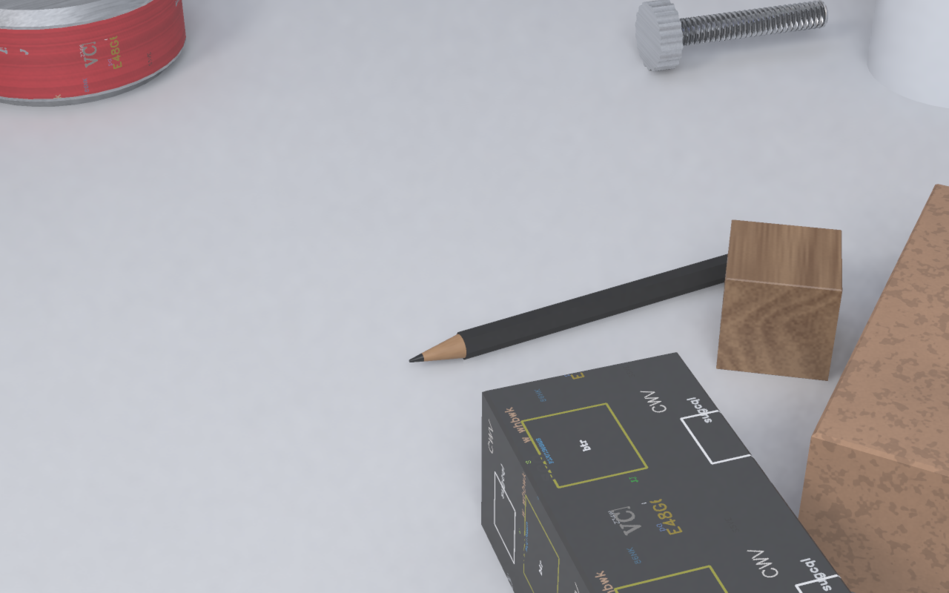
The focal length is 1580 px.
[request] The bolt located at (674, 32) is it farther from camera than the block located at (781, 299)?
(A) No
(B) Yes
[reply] (B) Yes
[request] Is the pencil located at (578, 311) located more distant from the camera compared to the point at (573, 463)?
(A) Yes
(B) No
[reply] (A) Yes
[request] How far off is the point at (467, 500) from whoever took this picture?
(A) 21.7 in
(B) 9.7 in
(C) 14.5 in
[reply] (C) 14.5 in
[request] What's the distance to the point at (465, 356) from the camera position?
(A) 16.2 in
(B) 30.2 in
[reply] (A) 16.2 in
